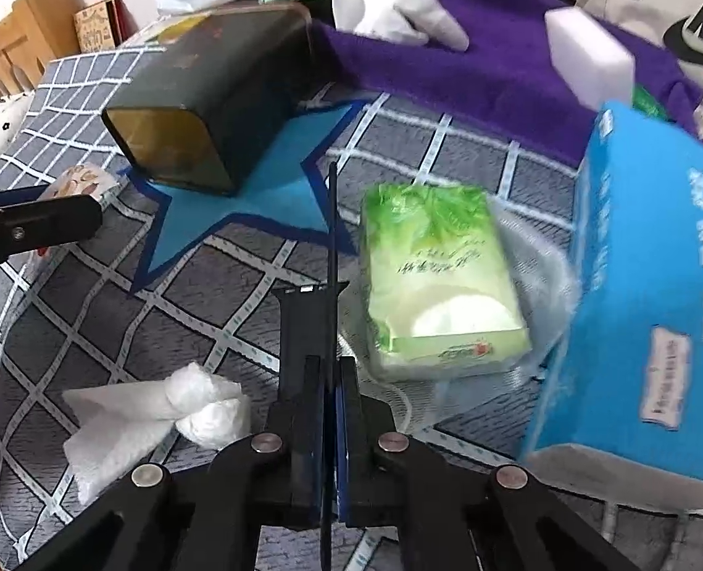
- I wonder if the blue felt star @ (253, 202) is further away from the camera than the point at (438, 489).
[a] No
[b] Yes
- [b] Yes
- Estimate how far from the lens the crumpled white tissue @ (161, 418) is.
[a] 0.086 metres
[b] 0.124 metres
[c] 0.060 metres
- [b] 0.124 metres
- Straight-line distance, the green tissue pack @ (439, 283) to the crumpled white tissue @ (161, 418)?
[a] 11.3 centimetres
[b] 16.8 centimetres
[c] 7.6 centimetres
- [a] 11.3 centimetres
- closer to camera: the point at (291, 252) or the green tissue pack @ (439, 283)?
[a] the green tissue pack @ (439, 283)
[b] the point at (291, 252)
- [a] the green tissue pack @ (439, 283)
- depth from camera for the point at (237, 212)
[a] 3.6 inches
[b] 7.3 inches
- [b] 7.3 inches
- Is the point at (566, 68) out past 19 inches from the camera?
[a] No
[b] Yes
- [a] No
